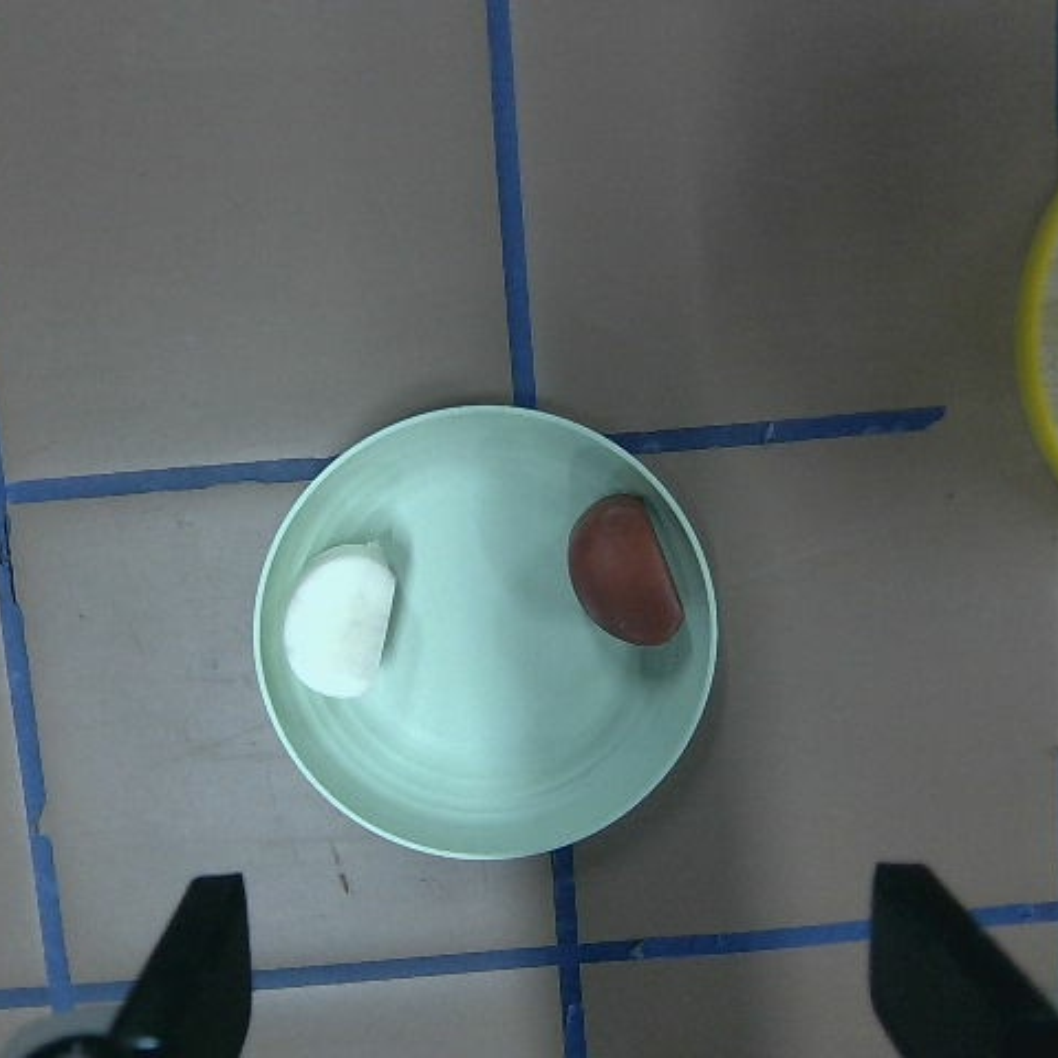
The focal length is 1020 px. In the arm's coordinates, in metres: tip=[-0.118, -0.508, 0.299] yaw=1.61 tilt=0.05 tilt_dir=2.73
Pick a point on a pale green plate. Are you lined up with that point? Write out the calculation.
Pale green plate: pixel (508, 728)
Where the gripper would land: (491, 614)
Offset right in the image ≈ 0.006 m
Offset up in the image ≈ -0.053 m
Image right, in the arm's axes = (cos(yaw), sin(yaw)) = (cos(1.61), sin(1.61)) = (-0.039, 0.999)
Image up, in the arm's axes = (-sin(yaw), cos(yaw)) = (-0.999, -0.039)
Move = offset right × image right + offset up × image up = 0.006 × (-0.039, 0.999) + (-0.053) × (-0.999, -0.039) = (0.053, 0.008) m
Goal = tip + move = (-0.118, -0.508) + (0.053, 0.008) = (-0.065, -0.500) m
Length of the move = √(0.053² + 0.008²) = 0.054 m
Lined up (within 0.02 m)? 0.054 ≥ 0.02, so no
